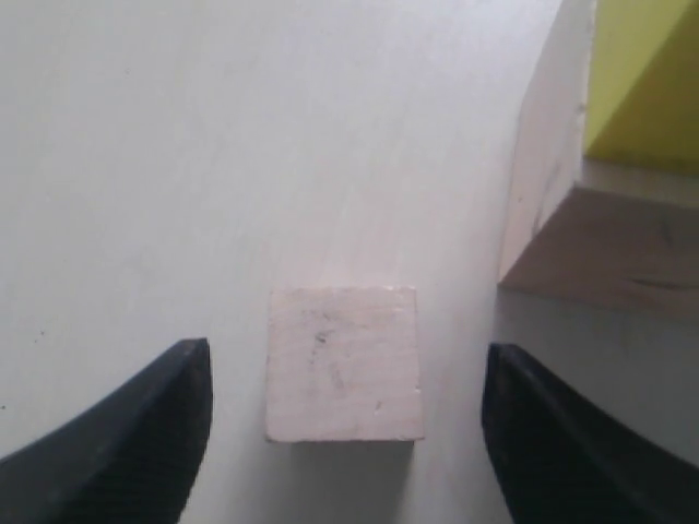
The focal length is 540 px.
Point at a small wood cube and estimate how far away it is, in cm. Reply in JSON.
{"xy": [343, 368], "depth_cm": 14.0}
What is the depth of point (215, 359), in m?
0.183
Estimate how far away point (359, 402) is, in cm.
13.7
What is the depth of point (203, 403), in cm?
11.3
